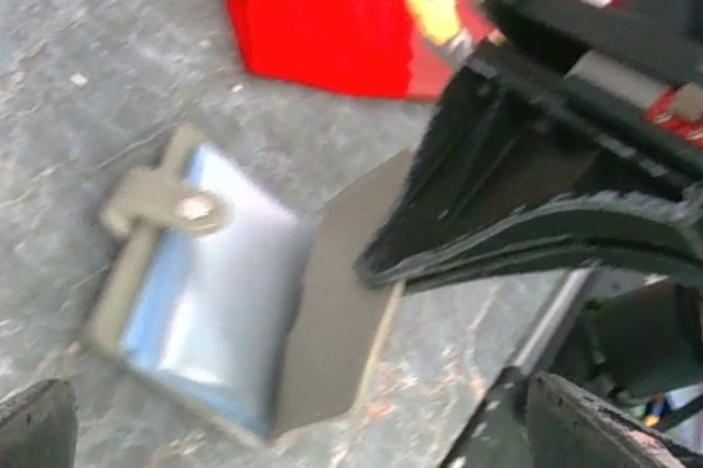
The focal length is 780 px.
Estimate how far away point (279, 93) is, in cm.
37.5
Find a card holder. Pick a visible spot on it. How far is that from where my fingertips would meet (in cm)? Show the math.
Where the fingertips would meet: at (298, 396), depth ≈ 14.9 cm
Card holder: at (241, 318), depth ≈ 29.0 cm
Ahead = object depth - fingertip depth = 29.0 - 14.9 = 14.1 cm
Right of the fingertips ≈ -2.3 cm
Down from the fingertips ≈ -1.1 cm
Distance = √(ahead² + right² + down²) = √(14.1² + (-2.3)² + (-1.1)²) = 14.3 cm
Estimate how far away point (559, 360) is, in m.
0.442
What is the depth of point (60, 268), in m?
0.272
